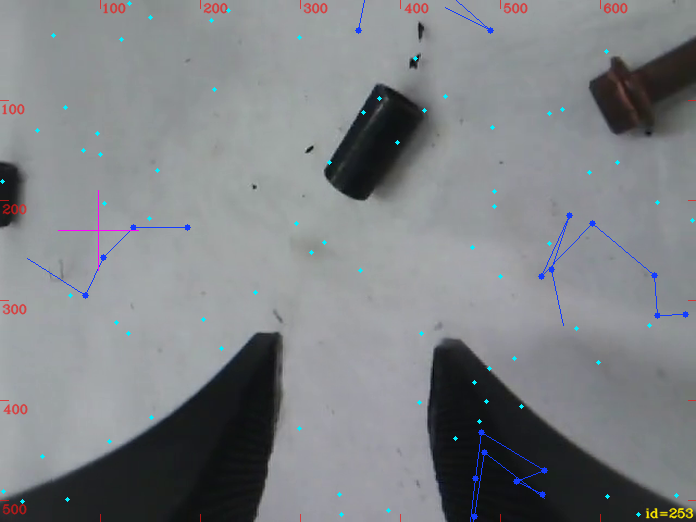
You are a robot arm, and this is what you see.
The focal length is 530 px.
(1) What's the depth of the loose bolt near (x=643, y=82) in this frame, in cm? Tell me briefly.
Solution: Roughly 14.5 cm.
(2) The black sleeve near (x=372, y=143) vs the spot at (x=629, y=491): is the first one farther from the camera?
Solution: yep
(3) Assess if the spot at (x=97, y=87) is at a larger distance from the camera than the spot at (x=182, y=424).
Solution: yep
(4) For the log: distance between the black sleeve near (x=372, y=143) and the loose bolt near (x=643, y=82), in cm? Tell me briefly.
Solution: Just about 8.1 cm.
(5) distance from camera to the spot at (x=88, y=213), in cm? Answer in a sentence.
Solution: I'd say 28.2 cm.
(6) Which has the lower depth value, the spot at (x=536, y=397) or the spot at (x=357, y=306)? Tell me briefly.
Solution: The spot at (x=536, y=397), it seems.
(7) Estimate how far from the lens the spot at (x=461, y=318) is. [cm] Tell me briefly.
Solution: Depth: 18.1 cm.
